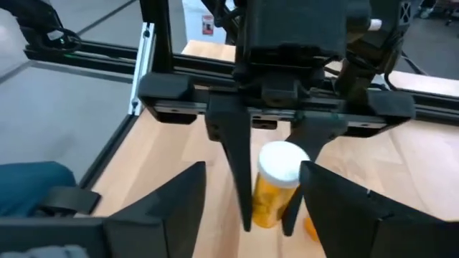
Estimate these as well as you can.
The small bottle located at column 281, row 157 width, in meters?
0.021 m
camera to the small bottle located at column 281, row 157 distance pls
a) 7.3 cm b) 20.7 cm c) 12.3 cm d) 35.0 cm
c
